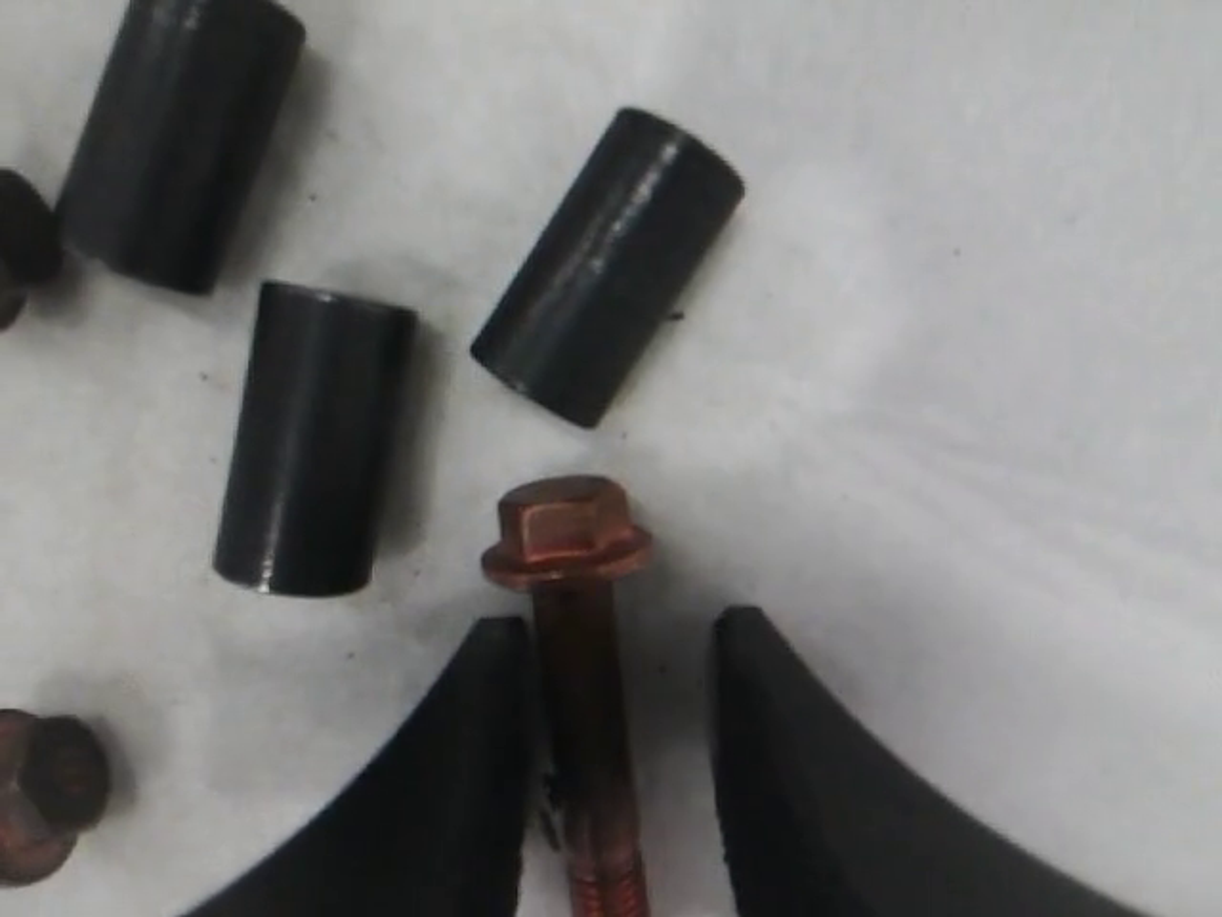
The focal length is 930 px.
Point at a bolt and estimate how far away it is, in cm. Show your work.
Pixel: (52, 763)
Edge pixels: (55, 717), (55, 872)
Span in the image = 872 - 717 = 155 px
Actual span ≈ 1.8 cm
Depth = focal length × actual span / span in the image = 930 × 1.8 / 155 = 10.8 cm
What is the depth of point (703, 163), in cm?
10.2
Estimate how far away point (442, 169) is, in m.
0.11
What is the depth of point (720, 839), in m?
0.09
